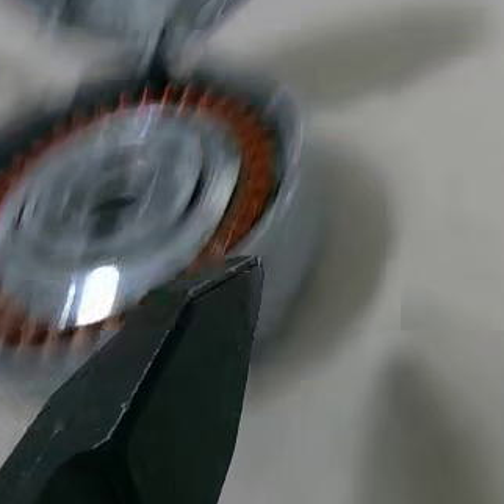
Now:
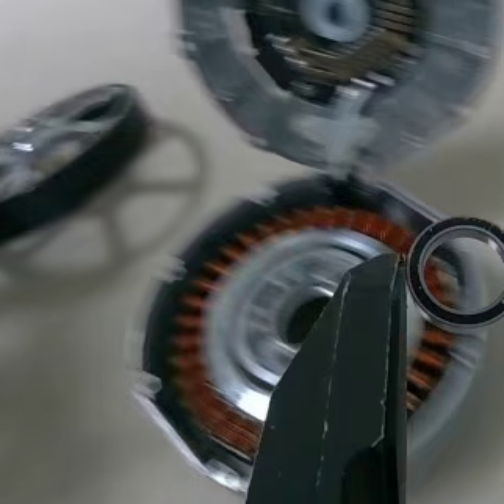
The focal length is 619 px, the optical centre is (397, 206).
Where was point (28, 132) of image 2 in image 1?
out of view
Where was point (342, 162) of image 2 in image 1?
[144, 33]
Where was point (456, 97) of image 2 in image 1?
out of view
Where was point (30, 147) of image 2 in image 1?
out of view
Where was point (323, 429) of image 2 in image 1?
on the gripper
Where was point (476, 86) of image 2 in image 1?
out of view
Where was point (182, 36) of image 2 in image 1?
out of view
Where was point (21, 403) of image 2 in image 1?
out of view
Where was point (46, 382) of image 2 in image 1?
out of view
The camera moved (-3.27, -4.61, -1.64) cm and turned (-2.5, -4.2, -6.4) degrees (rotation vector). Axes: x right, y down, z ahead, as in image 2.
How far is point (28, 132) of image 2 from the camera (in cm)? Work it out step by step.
Same point in image 1: out of view, so can't triangulate
Estimated depth ≈ 21.7 cm
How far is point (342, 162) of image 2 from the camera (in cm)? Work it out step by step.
Same point in image 1: (144, 33)
Lens distortion: small
With the camera's turn undone = (144, 33) rotated by (2.5, 4.2, 6.4) degrees = (214, -16)
Shift in y = -16 - 162 = -178 px
Pixels from centre = -16 - 206 = -222 px
Depth = (focal length * move down - pixels from centre * move ahead) / shift = (619 * (-4.61) - (-222) * (-1.64)) / (-178) = (-2853.59 - 364.08) / (-178) = -3217.67 / (-178) = 18.1 cm
